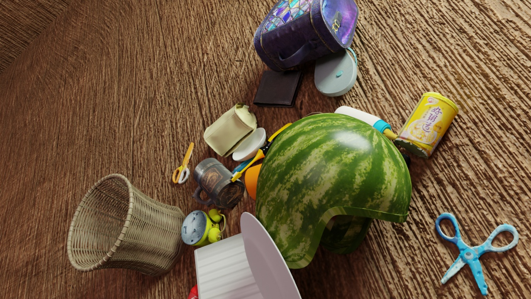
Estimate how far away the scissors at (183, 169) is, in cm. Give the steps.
Edge pixels: (194, 143), (172, 180)
Actual size across the line of sight ≈ 12.1 cm
Size in the image = √((194 − 172)² + (180 − 143)²) = 43 px
Focal length ≈ 380 px
Depth = focal length × actual size ÷ size in the image = 380 × 12.1 ÷ 43 = 106.9 cm
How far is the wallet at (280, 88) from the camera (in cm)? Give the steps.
Edge pixels: (253, 103), (300, 71)
Actual size across the line of sight ≈ 14.4 cm
Size in the image = √((300 − 253)² + (103 − 71)²) = 57 px
Depth = focal length × actual size ÷ size in the image = 380 × 14.4 ÷ 57 = 96.0 cm
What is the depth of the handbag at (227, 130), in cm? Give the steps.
Edge pixels: (211, 147), (252, 112)
Actual size across the line of sight ≈ 13.7 cm
Size in the image = √((252 − 211)² + (147 − 112)²) = 54 px
Depth = focal length × actual size ÷ size in the image = 380 × 13.7 ÷ 54 = 96.4 cm
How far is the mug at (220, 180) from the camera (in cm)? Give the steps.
Edge pixels: (195, 189), (245, 189)
Actual size across the line of sight ≈ 11.7 cm
Size in the image = 245 − 195 = 50 px
Depth = focal length × actual size ÷ size in the image = 380 × 11.7 ÷ 50 = 88.9 cm
